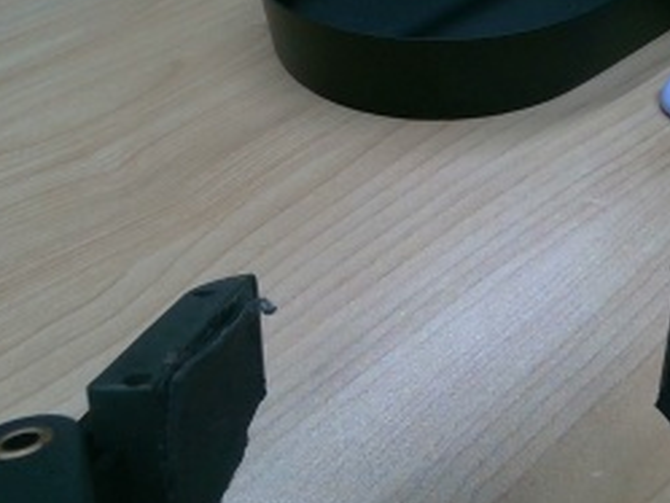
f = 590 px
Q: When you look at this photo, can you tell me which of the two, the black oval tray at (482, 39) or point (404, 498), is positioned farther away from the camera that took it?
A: the black oval tray at (482, 39)
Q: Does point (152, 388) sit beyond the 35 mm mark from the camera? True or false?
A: true
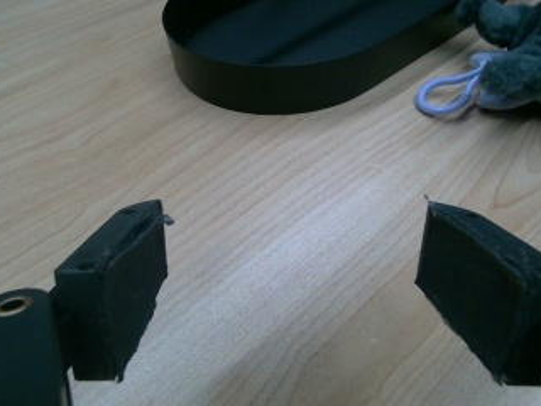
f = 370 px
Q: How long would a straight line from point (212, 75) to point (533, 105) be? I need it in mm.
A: 177 mm
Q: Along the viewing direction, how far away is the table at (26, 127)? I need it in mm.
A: 218 mm
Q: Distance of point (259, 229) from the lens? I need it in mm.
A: 163 mm
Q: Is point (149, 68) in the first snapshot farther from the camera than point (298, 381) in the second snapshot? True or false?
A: true
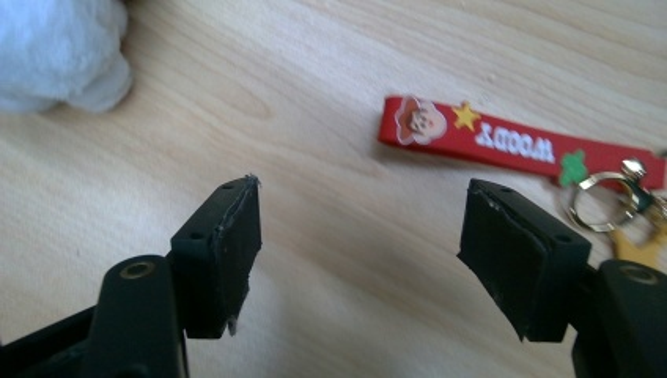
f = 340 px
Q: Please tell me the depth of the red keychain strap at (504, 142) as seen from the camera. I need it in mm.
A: 125 mm
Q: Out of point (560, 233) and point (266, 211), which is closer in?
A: point (560, 233)
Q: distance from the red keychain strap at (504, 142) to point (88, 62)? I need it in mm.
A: 143 mm
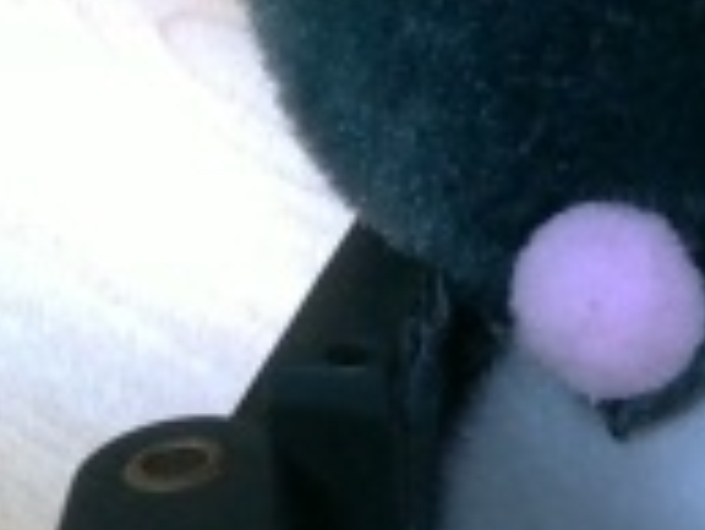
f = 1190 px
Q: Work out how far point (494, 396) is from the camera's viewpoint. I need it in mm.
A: 83 mm
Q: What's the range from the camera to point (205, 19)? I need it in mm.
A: 212 mm
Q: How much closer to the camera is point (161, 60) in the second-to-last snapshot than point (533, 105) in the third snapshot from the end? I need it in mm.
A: 65 mm
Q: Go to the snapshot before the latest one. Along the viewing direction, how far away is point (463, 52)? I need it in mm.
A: 138 mm
